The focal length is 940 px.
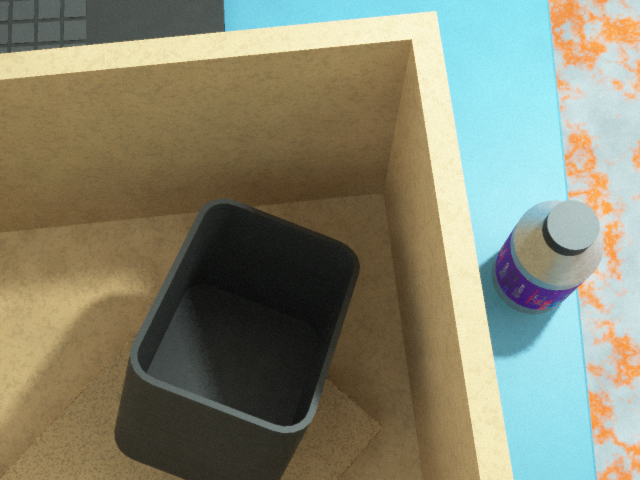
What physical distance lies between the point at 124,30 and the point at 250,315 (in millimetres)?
241

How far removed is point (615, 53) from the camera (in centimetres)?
142.9

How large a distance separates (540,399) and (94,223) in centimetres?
32.6

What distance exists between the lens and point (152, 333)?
1.666ft

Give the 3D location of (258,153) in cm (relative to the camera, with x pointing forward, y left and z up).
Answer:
(56.7, 3.7, 5.2)

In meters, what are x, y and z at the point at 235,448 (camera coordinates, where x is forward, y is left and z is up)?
(0.484, 0.044, -0.108)

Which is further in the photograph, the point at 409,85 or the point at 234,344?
the point at 234,344

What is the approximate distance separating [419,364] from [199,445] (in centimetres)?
14.2

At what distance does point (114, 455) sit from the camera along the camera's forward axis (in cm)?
58.0

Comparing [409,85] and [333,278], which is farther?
[333,278]

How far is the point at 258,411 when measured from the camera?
559 millimetres

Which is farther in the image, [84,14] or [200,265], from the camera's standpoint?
[84,14]

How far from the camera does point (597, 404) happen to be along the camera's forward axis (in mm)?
1273

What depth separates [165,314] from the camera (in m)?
0.536

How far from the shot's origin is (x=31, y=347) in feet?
2.059

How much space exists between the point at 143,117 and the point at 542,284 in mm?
256

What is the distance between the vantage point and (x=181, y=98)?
1.593 feet

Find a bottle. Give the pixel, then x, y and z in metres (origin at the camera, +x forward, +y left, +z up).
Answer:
[548,255], at (0.551, -0.134, -0.009)
